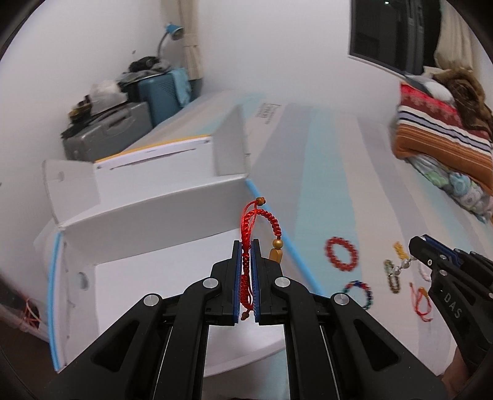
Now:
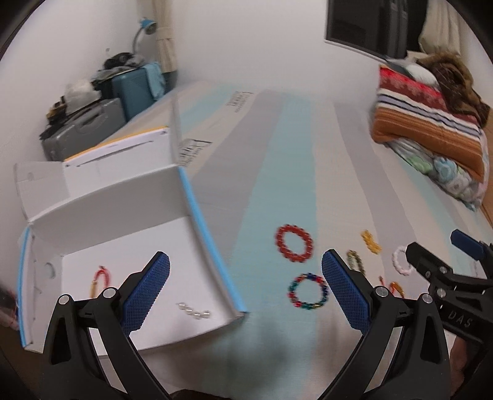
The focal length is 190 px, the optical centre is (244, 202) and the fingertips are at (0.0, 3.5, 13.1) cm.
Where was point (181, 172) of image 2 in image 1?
[250, 183]
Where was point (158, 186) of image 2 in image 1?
[221, 197]
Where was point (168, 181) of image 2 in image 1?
[233, 192]
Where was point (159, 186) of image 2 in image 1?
[222, 197]
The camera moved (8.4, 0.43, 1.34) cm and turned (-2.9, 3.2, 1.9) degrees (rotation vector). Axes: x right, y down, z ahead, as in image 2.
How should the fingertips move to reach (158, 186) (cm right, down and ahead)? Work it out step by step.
Match in image 1: (221, 197)
Lens distortion: too large to triangulate
Depth by eye ≈ 28.1 cm
Right of the camera ≈ -13.9 cm
Down from the camera ≈ -2.6 cm
Offset = (right, down, depth) - fingertips = (-13.9, -2.6, 28.1) - (0.0, 3.5, 13.1) = (-13.9, -6.1, 15.0) cm
Between the fingers? no
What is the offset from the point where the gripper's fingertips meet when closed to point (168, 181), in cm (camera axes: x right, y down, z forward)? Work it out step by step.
Match in image 1: (233, 192)
Lens distortion: too large to triangulate
Depth by eye ≈ 28.4 cm
Right of the camera ≈ -12.2 cm
Down from the camera ≈ -3.4 cm
Offset = (right, down, depth) - fingertips = (-12.2, -3.4, 28.4) - (0.0, 3.5, 13.1) = (-12.2, -6.9, 15.3) cm
Between the fingers? no
